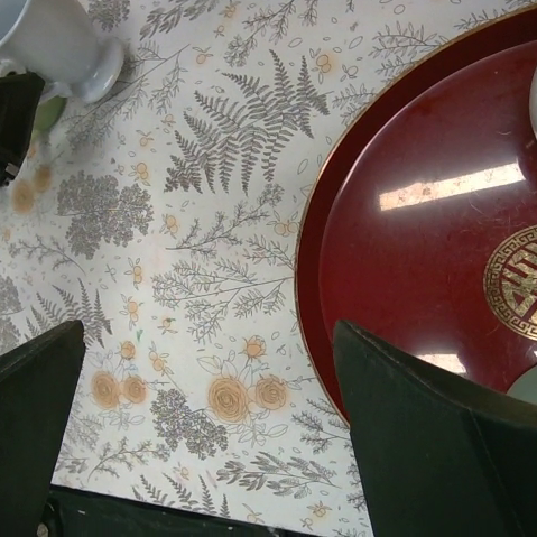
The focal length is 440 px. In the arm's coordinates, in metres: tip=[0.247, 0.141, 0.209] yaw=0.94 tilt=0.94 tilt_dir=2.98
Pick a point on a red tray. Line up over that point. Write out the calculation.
Red tray: pixel (438, 203)
Where the gripper would land: (355, 284)
Gap right in the picture ≈ 0.053 m
Gap up in the picture ≈ 0.055 m
Picture right, in the arm's axes = (cos(yaw), sin(yaw)) = (cos(0.94), sin(0.94)) = (0.590, 0.808)
Picture up, in the arm's axes = (-sin(yaw), cos(yaw)) = (-0.808, 0.590)
Move = gap right · picture right + gap up · picture up = 0.053 · (0.590, 0.808) + 0.055 · (-0.808, 0.590) = (-0.013, 0.075) m
Goal = tip + move = (0.247, 0.141) + (-0.013, 0.075) = (0.234, 0.216) m
Length of the move = √((-0.013)² + 0.075²) = 0.076 m
Already lined up (within 0.02 m)? 0.076 ≥ 0.02, so no
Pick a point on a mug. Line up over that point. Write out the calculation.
Mug: pixel (45, 37)
Where the gripper would land: (355, 284)
Gap right in the picture ≈ -0.203 m
Gap up in the picture ≈ 0.183 m
Picture right, in the arm's axes = (cos(yaw), sin(yaw)) = (cos(0.94), sin(0.94)) = (0.590, 0.808)
Picture up, in the arm's axes = (-sin(yaw), cos(yaw)) = (-0.808, 0.590)
Move = gap right · picture right + gap up · picture up = -0.203 · (0.590, 0.808) + 0.183 · (-0.808, 0.590) = (-0.268, -0.056) m
Goal = tip + move = (0.247, 0.141) + (-0.268, -0.056) = (-0.021, 0.085) m
Length of the move = √((-0.268)² + (-0.056)²) = 0.274 m
Already lined up (within 0.02 m)? 0.274 ≥ 0.02, so no
